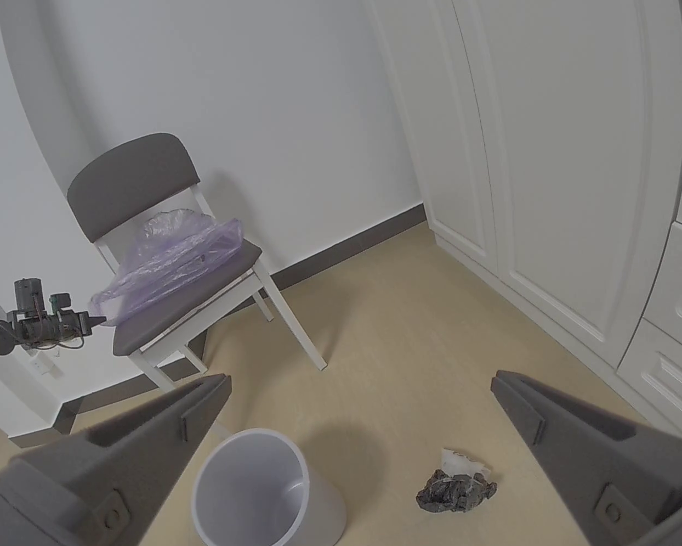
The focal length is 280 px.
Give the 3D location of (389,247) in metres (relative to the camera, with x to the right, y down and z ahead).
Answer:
(0.211, -0.108, 1.224)

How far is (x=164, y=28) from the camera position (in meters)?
0.654

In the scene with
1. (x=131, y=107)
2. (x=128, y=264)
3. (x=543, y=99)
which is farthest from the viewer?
(x=131, y=107)

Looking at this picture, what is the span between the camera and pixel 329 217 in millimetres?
1165

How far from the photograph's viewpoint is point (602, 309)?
40.0 cm

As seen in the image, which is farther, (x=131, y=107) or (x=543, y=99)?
(x=131, y=107)

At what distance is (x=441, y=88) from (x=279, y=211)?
2.457 feet

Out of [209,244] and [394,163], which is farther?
[394,163]

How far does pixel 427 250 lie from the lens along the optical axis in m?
1.111

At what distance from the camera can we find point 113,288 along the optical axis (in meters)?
0.556

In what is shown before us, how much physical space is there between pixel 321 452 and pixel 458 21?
98.0cm

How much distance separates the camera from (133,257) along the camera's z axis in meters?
0.636

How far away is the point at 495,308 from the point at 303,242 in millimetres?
783

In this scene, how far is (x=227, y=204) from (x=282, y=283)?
0.417 metres

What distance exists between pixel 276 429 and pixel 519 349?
26.66 inches

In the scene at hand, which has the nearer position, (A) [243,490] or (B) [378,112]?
(A) [243,490]

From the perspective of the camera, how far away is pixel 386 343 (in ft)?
2.746

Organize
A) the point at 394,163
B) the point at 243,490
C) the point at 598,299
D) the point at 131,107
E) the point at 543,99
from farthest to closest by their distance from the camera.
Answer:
the point at 394,163, the point at 131,107, the point at 243,490, the point at 598,299, the point at 543,99

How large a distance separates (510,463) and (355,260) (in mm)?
946

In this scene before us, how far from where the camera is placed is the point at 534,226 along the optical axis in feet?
1.642

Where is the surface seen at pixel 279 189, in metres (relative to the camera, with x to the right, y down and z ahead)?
(-0.241, -0.317, 1.052)

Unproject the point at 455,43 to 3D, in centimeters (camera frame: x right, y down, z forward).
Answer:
(22.3, -44.6, 42.0)

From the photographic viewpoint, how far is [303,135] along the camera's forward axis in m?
0.973
